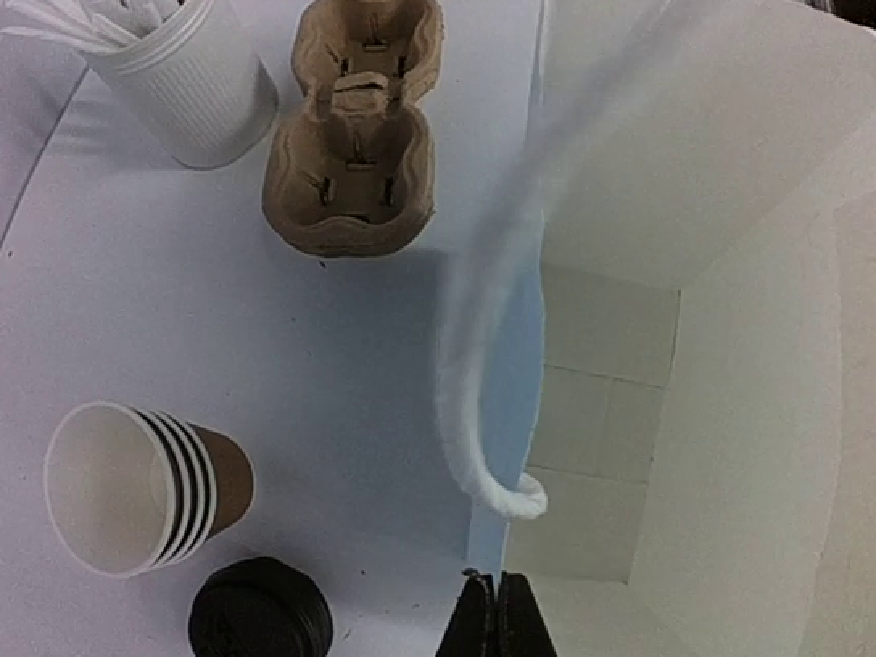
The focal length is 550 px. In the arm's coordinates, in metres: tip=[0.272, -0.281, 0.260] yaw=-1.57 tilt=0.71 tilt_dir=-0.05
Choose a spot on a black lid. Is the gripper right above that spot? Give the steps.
Black lid: at (260, 615)
Where the gripper would land: (485, 502)
Offset right in the image ≈ -0.137 m
Offset up in the image ≈ -0.075 m
Image right, in the arm's axes = (cos(yaw), sin(yaw)) = (cos(-1.57), sin(-1.57)) = (0.001, -1.000)
Image up, in the arm's axes = (-sin(yaw), cos(yaw)) = (1.000, 0.001)
Move = offset right × image right + offset up × image up = -0.137 × (0.001, -1.000) + (-0.075) × (1.000, 0.001) = (-0.075, 0.137) m
New position = tip + move = (0.272, -0.281) + (-0.075, 0.137) = (0.197, -0.144) m
Distance to move = √((-0.075)² + 0.137²) = 0.156 m
Lined up (within 0.02 m)? 0.156 ≥ 0.02, so no
